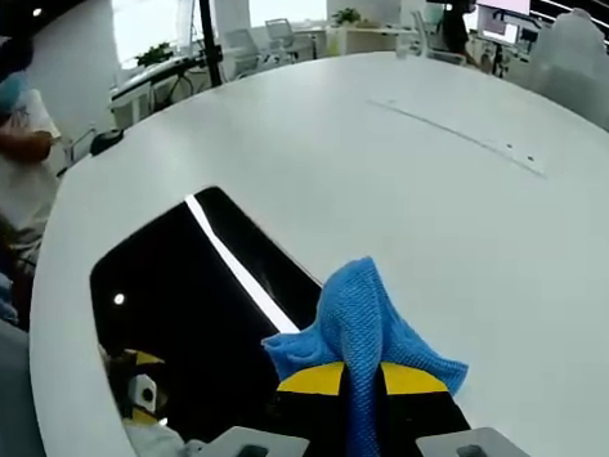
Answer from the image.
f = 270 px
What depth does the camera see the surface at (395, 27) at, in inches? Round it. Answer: Depth: 128 in.
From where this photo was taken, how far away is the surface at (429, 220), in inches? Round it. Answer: The surface at (429, 220) sits about 8 in away.
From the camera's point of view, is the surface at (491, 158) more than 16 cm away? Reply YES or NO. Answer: YES
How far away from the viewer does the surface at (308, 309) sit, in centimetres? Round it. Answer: The depth is 15 cm.
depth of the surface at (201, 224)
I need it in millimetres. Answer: Roughly 220 mm from the viewpoint.
